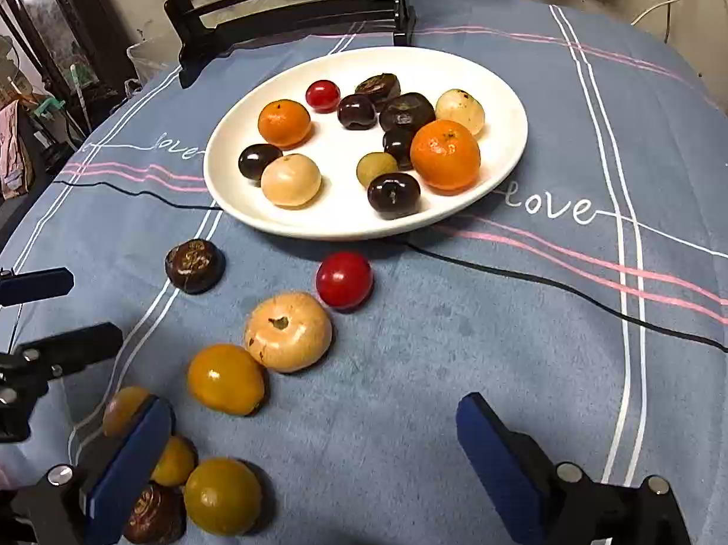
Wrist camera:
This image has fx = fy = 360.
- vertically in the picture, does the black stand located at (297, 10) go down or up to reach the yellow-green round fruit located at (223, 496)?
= down
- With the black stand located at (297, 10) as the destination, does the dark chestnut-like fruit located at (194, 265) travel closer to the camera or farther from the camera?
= farther
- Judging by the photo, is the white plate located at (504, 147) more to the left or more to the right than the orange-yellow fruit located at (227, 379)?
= right
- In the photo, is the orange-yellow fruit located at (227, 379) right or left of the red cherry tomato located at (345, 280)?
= left
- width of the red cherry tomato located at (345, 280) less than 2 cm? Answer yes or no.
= no
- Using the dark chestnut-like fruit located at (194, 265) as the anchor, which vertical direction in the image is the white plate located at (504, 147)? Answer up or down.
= up
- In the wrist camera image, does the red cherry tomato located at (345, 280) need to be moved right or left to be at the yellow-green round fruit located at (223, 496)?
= left
